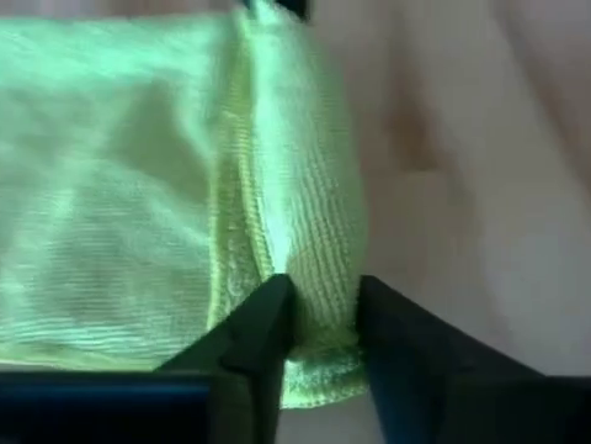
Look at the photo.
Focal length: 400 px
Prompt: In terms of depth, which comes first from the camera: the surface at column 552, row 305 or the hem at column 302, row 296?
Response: the hem at column 302, row 296

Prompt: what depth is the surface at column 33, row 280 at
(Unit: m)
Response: 0.121 m

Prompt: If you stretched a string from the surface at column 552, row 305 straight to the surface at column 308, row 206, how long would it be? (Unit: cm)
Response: 8.1 cm

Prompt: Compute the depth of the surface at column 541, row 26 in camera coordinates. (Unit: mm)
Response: 178 mm

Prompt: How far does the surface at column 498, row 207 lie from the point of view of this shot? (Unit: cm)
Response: 13.6 cm

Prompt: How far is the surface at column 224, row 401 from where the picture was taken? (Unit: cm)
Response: 3.7 cm

